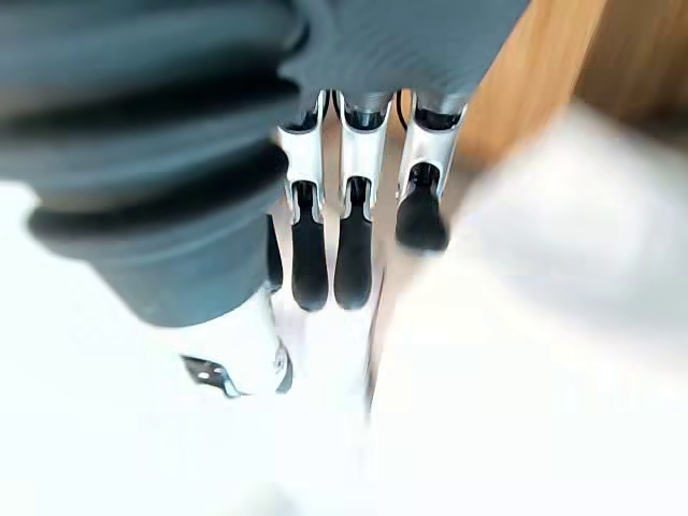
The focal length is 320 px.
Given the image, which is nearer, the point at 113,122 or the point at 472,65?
the point at 113,122

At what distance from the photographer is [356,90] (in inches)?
2.76

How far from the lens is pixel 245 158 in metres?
0.068

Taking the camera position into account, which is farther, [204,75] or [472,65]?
[472,65]

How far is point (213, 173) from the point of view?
6.7 centimetres

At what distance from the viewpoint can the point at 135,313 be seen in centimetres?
9.8

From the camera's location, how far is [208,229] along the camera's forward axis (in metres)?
0.071

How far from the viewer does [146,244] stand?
69 millimetres

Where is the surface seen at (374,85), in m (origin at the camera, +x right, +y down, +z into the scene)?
(0.008, -0.040, 0.070)

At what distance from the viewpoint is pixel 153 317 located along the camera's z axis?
10.1cm

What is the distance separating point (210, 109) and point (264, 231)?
4.8 centimetres

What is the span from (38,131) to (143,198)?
1.9 cm

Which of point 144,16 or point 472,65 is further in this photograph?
point 472,65

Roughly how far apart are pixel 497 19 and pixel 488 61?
1.0 cm

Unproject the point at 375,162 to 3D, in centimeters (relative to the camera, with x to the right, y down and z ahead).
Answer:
(1.8, -4.7, 14.1)

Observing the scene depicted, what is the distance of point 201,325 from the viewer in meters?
0.113

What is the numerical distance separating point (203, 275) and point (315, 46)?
63 mm

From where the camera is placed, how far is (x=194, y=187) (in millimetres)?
67

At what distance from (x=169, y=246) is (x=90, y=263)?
2.1cm

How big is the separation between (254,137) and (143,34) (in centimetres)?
2.2

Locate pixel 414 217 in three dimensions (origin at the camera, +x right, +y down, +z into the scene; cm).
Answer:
(3.1, -2.1, 12.6)
